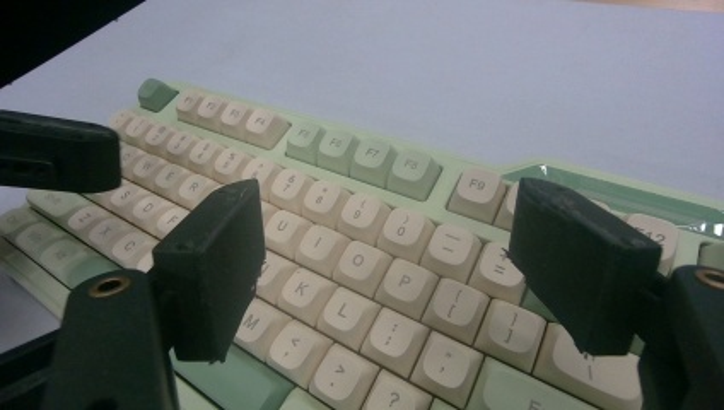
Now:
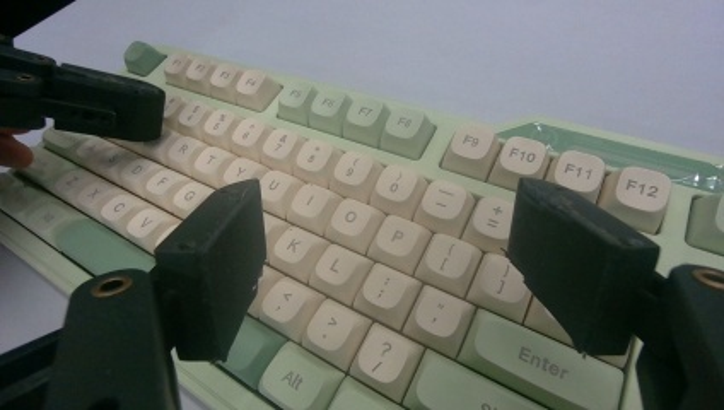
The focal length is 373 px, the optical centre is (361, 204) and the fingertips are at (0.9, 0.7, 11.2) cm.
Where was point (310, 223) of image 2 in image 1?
[318, 265]
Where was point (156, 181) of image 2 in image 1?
[166, 220]
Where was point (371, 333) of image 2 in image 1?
[379, 382]
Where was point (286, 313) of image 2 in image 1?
[293, 359]
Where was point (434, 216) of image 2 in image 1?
[441, 260]
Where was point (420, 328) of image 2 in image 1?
[429, 379]
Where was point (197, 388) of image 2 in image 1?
out of view
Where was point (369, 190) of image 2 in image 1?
[376, 233]
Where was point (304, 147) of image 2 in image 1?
[313, 188]
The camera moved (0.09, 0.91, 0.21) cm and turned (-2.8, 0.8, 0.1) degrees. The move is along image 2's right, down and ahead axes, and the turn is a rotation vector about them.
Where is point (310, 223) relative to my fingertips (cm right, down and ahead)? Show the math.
In image 1: (318, 265)
Lens distortion: small
Corrected for the turn = (318, 265) rotated by (2.8, -0.8, -0.1) degrees = (313, 247)
Disparity in y = 247 − 223 = 24 px
Pixels from centre = 247 − 204 = 43 px
Depth = (focal length × move down − pixels from centre × move ahead) ÷ disparity = (373 × 0.91 − 43 × 0.21) ÷ 24 = (339.43 − 9.03) ÷ 24 = 330.4 ÷ 24 = 13.8 cm
Right of the camera = (x − centre x) × depth ÷ focal length = (310 − 361) × 13.8 ÷ 373 = -1.9 cm
Down from the camera = (y − centre y) × depth ÷ focal length = (223 − 204) × 13.8 ÷ 373 = 0.7 cm
Offset = (right, down, depth) − fingertips = (-1.9, 0.7, 13.8) − (0.9, 0.7, 11.2) = (-2.8, 0.0, 2.6) cm
Between the fingers? no
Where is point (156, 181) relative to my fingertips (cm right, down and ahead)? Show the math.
In image 1: (166, 220)
Lens distortion: small
Corrected for the turn = (166, 220) rotated by (2.8, -0.8, -0.1) degrees = (160, 202)
Disparity in y = 202 − 181 = 21 px
Pixels from centre = 202 − 204 = -2 px
Depth = (focal length × move down − pixels from centre × move ahead) ÷ disparity = (373 × 0.91 − (-2) × 0.21) ÷ 21 = (339.43 − (-0.42)) ÷ 21 = 339.85 ÷ 21 = 16.2 cm
Right of the camera = (x − centre x) × depth ÷ focal length = (156 − 361) × 16.2 ÷ 373 = -8.9 cm
Down from the camera = (y − centre y) × depth ÷ focal length = (181 − 204) × 16.2 ÷ 373 = -1.0 cm
Offset = (right, down, depth) − fingertips = (-8.9, -1.0, 16.2) − (0.9, 0.7, 11.2) = (-9.8, -1.7, 5.0) cm
Between the fingers? no
